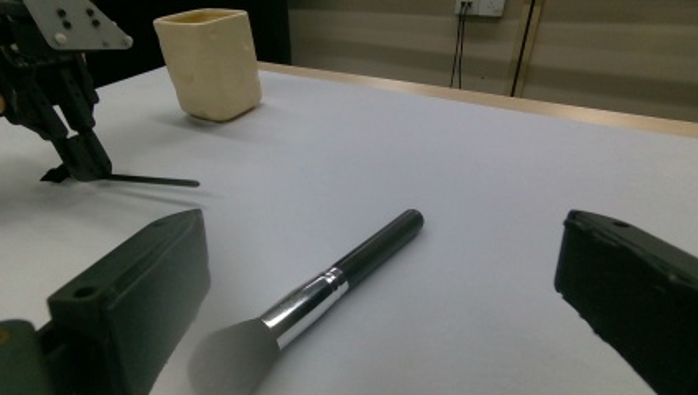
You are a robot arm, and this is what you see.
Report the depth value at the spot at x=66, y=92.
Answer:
Maybe 11.3 inches.
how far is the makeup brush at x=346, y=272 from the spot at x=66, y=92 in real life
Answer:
I'd say 10.8 inches.
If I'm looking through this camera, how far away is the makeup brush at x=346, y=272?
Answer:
The camera is 8.0 inches from the makeup brush at x=346, y=272.
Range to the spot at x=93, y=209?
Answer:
It's 11.4 inches away.
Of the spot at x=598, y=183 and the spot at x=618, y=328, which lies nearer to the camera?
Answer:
The spot at x=618, y=328.
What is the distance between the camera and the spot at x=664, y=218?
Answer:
About 9.7 inches from the camera.
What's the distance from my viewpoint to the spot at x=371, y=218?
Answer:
About 10.4 inches.
